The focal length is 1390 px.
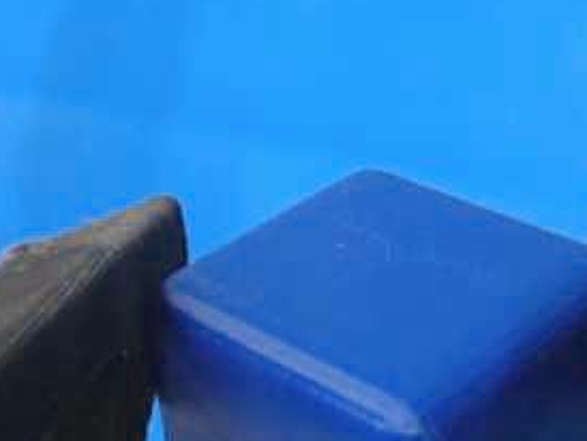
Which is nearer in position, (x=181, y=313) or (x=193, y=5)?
(x=181, y=313)

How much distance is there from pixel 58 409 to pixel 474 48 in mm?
495

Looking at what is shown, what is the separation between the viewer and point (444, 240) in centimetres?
15.9

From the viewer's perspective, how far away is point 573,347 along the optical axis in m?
0.14

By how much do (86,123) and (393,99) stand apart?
125mm

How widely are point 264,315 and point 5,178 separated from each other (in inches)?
15.55

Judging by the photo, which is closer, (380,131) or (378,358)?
(378,358)

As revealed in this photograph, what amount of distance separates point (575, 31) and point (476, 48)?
47 millimetres

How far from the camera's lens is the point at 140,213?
14.9 centimetres

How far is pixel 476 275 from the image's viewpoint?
15.1 centimetres

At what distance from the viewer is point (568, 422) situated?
148mm

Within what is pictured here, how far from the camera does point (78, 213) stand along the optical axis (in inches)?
20.56

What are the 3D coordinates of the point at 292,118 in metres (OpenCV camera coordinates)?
(0.000, -0.041, 0.563)

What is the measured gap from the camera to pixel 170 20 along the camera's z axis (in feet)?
1.93

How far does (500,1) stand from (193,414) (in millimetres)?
486

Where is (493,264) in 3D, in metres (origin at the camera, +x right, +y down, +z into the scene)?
(0.022, 0.005, 0.152)

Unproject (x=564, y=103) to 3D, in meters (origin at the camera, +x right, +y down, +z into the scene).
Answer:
(0.114, -0.049, 0.580)

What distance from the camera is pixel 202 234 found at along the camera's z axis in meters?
0.52

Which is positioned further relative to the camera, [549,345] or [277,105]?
[277,105]

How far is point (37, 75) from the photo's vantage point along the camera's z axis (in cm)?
56.1
